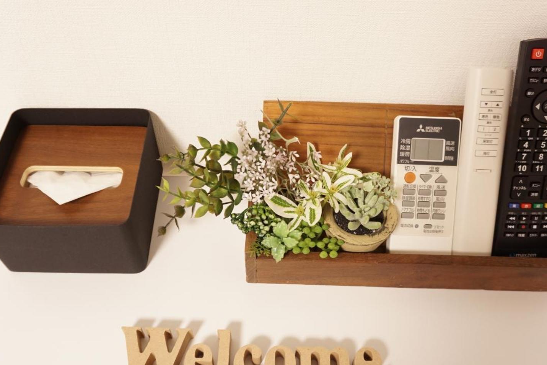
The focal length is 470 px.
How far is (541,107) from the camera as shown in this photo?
619 mm

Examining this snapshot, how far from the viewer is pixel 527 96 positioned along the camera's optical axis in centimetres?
62

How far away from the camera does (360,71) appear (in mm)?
672

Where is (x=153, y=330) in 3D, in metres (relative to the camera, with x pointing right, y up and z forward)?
(-0.16, -0.20, 0.61)

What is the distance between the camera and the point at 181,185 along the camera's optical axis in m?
0.82

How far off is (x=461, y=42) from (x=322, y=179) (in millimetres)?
263

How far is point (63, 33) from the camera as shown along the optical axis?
645 mm

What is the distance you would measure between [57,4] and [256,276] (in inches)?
18.0

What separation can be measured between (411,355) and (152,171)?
0.47 m

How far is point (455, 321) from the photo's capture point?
66cm

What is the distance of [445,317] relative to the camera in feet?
2.18

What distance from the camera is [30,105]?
741 millimetres

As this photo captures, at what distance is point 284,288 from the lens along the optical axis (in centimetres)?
69

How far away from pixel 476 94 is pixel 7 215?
670mm

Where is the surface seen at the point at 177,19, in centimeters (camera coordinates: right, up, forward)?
(-13, 22, 63)

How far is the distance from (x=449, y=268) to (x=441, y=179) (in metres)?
0.12

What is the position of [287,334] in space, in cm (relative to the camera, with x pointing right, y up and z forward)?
(2, -21, 64)

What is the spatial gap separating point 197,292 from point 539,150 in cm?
52
